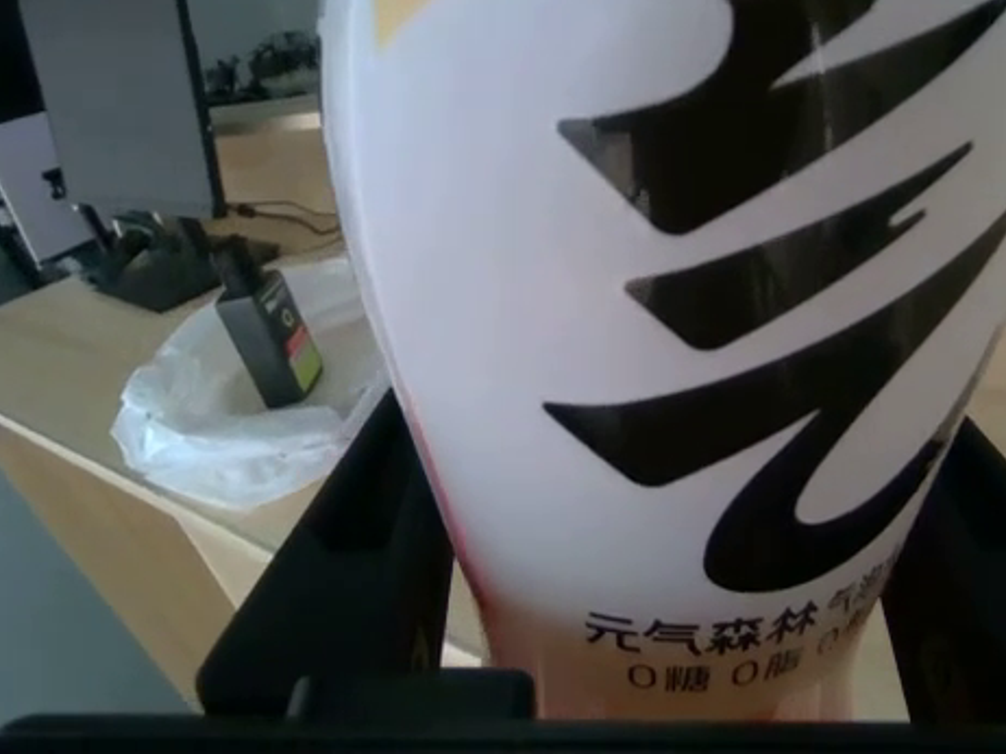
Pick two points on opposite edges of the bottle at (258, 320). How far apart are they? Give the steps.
Real span ≈ 5.3 cm
Endpoints: (231, 334), (293, 303)
Apparent span = √((293 − 231)² + (334 − 303)²) = 69 px
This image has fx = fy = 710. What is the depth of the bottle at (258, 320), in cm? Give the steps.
Depth = focal length × real span / apparent span = 710 × 5.3 / 69 = 54.5 cm
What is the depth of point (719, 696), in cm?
8.4
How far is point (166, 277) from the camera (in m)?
0.92
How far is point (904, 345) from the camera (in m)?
0.06
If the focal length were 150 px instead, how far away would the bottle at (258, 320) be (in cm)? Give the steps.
Depth = focal length × real span / apparent span = 150 × 5.3 / 69 = 11.5 cm
